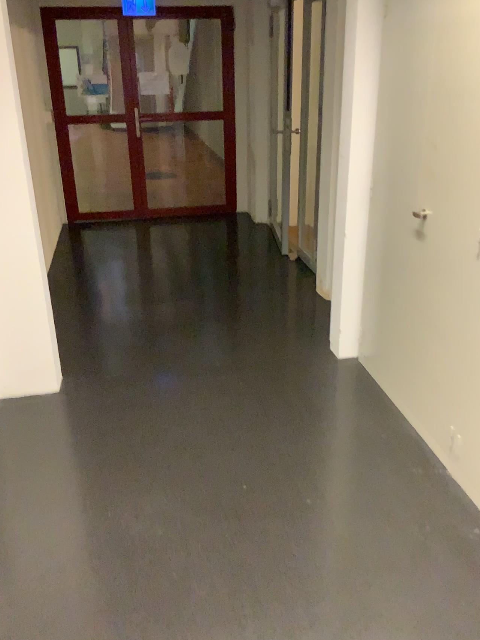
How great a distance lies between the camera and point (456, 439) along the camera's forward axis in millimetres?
2311

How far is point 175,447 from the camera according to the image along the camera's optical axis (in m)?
2.60

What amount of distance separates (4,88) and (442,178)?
1842 millimetres

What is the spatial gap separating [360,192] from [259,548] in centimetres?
172

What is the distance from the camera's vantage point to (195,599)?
188 centimetres

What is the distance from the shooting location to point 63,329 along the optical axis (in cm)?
381

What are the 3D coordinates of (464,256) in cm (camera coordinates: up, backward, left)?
(23, -212, -81)

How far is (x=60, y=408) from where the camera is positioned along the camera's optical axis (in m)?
2.91

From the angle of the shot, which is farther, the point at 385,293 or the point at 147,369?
the point at 147,369

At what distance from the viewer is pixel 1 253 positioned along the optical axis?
8.96ft

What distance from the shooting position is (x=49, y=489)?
2369 mm

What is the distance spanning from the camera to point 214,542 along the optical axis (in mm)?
2090

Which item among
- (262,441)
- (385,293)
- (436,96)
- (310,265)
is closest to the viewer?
(436,96)

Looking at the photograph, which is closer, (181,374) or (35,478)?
(35,478)

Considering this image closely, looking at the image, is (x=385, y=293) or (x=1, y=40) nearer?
(x=1, y=40)

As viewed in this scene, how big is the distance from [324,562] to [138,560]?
0.62 m

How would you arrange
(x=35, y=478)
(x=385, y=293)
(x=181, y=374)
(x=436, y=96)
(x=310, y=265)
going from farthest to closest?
(x=310, y=265), (x=181, y=374), (x=385, y=293), (x=35, y=478), (x=436, y=96)

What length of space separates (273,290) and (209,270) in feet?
2.17

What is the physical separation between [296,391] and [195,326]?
1.01m

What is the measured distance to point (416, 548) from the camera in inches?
80.8

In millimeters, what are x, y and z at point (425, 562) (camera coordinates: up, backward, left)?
(-806, -1999, -616)

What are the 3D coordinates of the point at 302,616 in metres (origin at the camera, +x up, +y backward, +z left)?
(-0.89, -1.82, -0.19)

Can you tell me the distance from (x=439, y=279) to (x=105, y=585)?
162 centimetres
